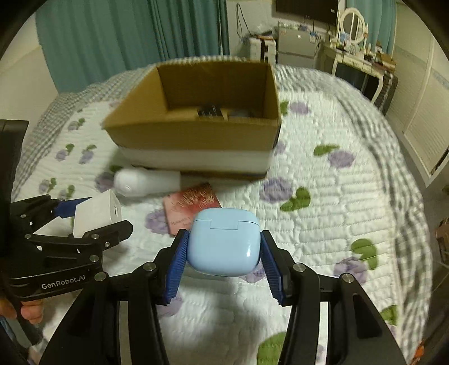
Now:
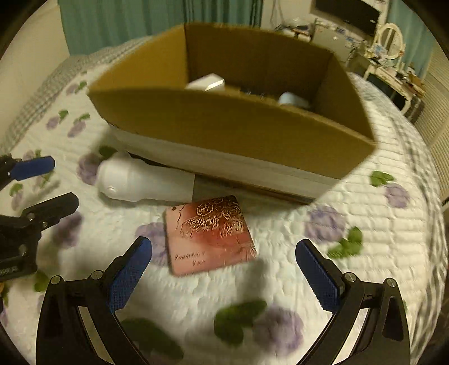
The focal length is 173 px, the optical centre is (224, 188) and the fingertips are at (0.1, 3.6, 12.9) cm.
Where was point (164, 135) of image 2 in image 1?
[157, 148]
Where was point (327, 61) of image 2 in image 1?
[265, 73]
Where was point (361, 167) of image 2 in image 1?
[305, 145]
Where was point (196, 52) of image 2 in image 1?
[169, 85]
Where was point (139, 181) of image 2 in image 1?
[144, 182]
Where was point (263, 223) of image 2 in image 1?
[229, 196]
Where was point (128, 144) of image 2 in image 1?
[133, 158]
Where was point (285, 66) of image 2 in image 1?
[234, 84]
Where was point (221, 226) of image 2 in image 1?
[199, 200]
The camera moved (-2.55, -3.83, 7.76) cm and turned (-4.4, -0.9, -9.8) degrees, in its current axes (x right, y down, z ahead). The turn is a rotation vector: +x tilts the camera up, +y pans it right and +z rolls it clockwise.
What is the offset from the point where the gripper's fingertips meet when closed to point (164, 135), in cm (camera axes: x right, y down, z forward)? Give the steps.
In image 1: (157, 148)
Lens distortion: too large to triangulate
Depth by eye ~ 11.6 cm
Right of the camera ~ -4.3 cm
Down from the camera ~ -3.9 cm
From the fingertips = (right, down, depth) - fingertips = (-4.3, -3.9, 11.6) - (0.1, 3.6, 12.9) = (-4.4, -7.5, -1.3) cm
Would the fingertips close on that exact spot? no
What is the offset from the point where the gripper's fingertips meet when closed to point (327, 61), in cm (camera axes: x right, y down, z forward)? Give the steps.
In image 1: (265, 73)
Lens distortion: too large to triangulate
Depth by eye ~ 15.6 cm
Right of the camera ~ 13.9 cm
Down from the camera ~ -17.2 cm
From the fingertips = (right, down, depth) - fingertips = (13.9, -17.2, 15.6) - (0.1, 3.6, 12.9) = (13.8, -20.8, 2.7) cm
Would the fingertips close on that exact spot? no
